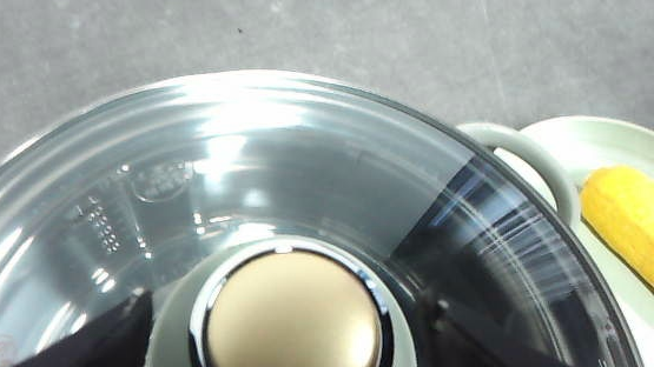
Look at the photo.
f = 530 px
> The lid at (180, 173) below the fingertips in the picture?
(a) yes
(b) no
(b)
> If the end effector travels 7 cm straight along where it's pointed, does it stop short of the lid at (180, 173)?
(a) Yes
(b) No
(a)
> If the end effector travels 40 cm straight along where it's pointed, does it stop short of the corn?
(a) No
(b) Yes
(a)
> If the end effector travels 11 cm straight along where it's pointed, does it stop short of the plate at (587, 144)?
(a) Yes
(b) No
(a)
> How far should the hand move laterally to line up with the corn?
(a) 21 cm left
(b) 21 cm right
(b)
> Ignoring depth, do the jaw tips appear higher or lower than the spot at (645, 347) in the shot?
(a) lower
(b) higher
(b)
